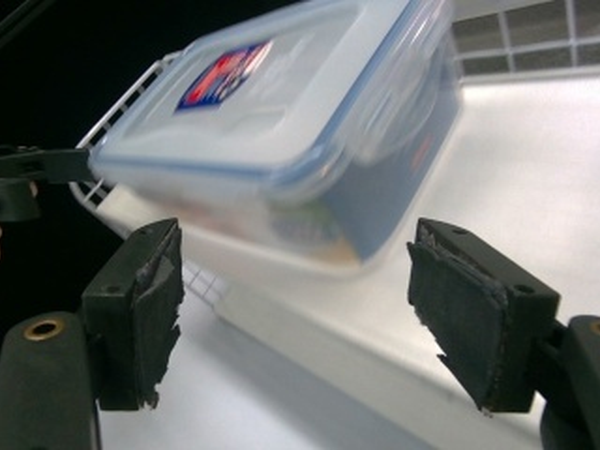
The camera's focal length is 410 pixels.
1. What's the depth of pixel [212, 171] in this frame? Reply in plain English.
The camera is separated from pixel [212, 171] by 6.3 inches.
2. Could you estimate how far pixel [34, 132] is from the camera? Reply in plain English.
In this image, the depth of pixel [34, 132] is roughly 39.7 inches.
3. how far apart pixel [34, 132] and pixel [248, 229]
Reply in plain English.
Taking depth into account, pixel [34, 132] and pixel [248, 229] are 42.6 inches apart.
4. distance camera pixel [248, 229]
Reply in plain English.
In camera coordinates, pixel [248, 229] has a depth of 7.8 inches.
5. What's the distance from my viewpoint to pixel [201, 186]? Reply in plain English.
Relative to the camera, pixel [201, 186] sits at a depth of 6.8 inches.
